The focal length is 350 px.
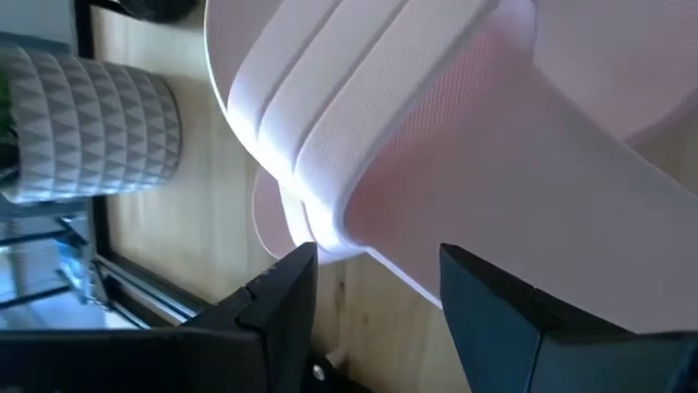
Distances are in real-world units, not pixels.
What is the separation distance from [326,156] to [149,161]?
29.0cm

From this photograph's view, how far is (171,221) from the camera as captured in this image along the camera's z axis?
37.4cm

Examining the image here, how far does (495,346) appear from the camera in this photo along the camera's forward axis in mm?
73

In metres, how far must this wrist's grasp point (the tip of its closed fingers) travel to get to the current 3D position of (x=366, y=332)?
0.151

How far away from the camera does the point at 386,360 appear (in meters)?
0.236

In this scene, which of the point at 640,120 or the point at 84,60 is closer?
the point at 640,120

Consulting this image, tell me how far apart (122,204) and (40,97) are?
8.22 inches

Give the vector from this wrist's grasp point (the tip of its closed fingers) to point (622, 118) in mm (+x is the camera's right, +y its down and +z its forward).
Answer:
(104, -53, 37)

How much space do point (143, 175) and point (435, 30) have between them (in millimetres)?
329

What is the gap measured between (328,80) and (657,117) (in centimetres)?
13.4

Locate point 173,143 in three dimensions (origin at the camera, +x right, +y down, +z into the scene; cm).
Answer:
(-17.5, -5.5, 34.6)

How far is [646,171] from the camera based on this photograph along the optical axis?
14.5 cm

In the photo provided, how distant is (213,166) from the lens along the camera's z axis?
32.1 centimetres

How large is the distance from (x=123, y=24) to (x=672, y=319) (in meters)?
0.516

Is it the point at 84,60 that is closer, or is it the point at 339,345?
the point at 339,345

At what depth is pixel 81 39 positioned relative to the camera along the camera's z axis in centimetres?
42.9

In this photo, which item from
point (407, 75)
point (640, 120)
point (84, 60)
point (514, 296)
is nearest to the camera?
point (514, 296)

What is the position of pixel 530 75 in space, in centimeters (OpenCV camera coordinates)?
(8.2, -5.7, 16.1)

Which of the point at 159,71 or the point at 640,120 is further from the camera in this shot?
the point at 159,71

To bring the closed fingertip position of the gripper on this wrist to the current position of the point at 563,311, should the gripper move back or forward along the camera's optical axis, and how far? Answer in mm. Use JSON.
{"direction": "back", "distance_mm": 45}

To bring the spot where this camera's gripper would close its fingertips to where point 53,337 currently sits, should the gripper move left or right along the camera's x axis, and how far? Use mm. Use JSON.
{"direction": "left", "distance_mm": 38}

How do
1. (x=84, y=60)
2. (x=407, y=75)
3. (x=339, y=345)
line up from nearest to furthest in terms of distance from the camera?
(x=407, y=75) < (x=339, y=345) < (x=84, y=60)

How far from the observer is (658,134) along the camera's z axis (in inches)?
5.58

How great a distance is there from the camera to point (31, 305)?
2.976 meters

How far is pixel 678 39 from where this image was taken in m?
0.135

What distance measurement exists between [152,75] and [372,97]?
0.331 m

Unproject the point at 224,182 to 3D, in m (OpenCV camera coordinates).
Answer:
(-0.113, -0.015, 0.313)
